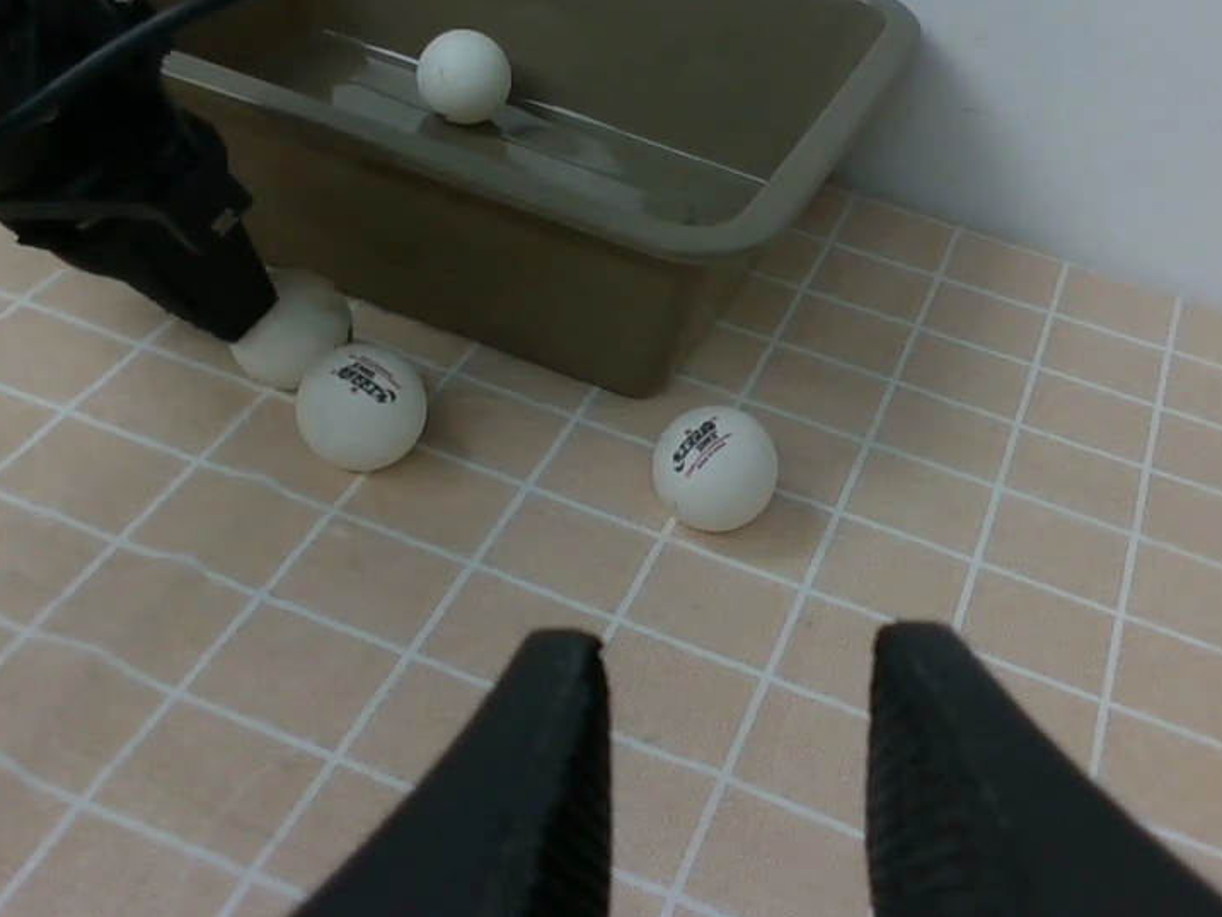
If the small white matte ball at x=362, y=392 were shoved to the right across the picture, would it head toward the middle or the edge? the middle
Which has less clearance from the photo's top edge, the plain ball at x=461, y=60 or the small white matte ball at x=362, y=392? the plain ball
